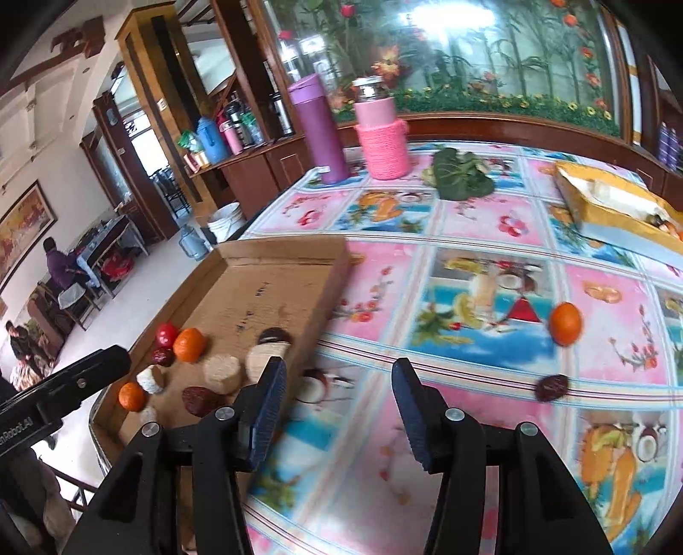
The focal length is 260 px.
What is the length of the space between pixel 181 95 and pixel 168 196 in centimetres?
254.4

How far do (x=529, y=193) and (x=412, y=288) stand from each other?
267 mm

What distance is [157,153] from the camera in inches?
122.55

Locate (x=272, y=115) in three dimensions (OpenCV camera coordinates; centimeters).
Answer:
(-39.8, -110.0, 129.7)

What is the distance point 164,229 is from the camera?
9.831 feet

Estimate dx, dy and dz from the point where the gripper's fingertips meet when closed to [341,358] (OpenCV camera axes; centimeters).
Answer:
(0.2, 1.4, 7.5)

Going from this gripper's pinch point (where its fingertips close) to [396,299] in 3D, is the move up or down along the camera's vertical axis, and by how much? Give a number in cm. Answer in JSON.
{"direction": "up", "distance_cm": 3.3}

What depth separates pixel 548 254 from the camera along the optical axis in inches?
8.20

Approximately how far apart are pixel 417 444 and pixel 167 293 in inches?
95.01

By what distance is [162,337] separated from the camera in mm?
249

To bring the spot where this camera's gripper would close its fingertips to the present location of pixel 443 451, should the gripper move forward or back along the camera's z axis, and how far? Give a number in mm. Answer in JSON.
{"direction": "back", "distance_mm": 64}

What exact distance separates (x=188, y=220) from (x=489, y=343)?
398.7cm

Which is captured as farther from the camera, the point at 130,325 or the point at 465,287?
the point at 130,325

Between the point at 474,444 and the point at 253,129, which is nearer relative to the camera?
the point at 474,444

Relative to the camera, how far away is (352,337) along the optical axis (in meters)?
0.216

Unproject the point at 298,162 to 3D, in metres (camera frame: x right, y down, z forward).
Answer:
(-0.226, -0.776, 1.390)

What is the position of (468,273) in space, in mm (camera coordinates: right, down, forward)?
(123, -20, 226)

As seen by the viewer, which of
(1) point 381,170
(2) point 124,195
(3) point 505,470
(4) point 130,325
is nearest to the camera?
(3) point 505,470

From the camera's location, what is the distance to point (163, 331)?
9.90 inches

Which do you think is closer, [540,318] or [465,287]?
[540,318]

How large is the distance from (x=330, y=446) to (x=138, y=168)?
3.890m

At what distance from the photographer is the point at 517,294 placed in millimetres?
192

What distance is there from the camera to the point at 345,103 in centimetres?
109.8

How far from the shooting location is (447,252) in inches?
10.00

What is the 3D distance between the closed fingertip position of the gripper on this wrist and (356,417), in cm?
6.1

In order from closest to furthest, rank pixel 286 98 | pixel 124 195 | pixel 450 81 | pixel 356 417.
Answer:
pixel 356 417, pixel 450 81, pixel 286 98, pixel 124 195

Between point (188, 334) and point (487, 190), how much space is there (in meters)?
0.424
